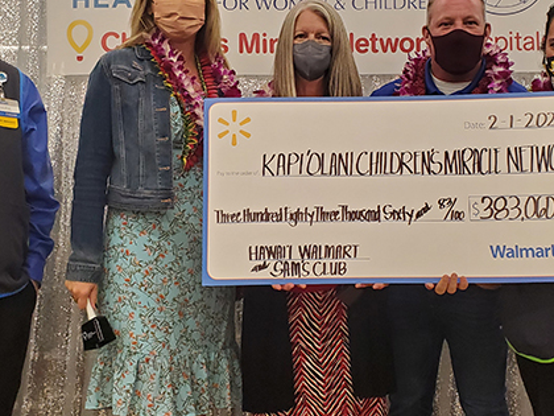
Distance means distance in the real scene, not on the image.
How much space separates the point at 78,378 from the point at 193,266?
3.41ft

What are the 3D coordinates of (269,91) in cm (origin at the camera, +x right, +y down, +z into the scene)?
(-2, -33, 200)

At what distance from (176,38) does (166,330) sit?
82cm

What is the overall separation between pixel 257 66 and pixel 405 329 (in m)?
1.21

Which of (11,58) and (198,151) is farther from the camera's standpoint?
(11,58)

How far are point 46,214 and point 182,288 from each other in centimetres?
48

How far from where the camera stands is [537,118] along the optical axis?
172 centimetres

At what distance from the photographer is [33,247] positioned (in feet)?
6.57

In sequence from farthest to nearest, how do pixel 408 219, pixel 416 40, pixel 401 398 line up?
pixel 416 40 > pixel 401 398 > pixel 408 219

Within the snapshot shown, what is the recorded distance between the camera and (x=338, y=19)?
200 centimetres

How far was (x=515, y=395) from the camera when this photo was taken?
266cm

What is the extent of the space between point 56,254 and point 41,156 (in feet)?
2.55

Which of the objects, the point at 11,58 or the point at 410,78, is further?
the point at 11,58

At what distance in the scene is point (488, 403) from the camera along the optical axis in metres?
2.07

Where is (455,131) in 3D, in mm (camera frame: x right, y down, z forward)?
(464, -198, 1781)

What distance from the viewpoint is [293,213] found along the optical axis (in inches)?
70.8

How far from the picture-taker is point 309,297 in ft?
6.20

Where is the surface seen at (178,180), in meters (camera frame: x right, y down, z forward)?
(-0.27, -0.08, 1.97)

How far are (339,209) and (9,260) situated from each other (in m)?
0.87

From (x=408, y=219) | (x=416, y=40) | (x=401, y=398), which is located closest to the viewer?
(x=408, y=219)

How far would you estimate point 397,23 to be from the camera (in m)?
2.70

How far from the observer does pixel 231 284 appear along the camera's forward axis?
69.8 inches

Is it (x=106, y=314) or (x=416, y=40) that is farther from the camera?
(x=416, y=40)
